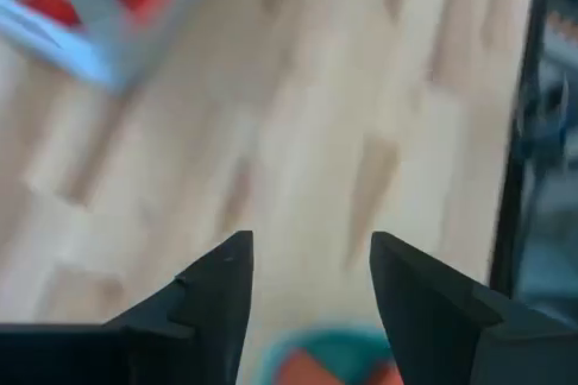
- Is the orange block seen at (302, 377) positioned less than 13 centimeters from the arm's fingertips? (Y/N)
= N.
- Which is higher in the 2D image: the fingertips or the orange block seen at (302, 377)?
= The fingertips.
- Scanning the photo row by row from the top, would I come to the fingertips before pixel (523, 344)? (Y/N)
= Y.
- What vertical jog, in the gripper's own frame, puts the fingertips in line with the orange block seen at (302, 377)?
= 16.7 centimeters down.
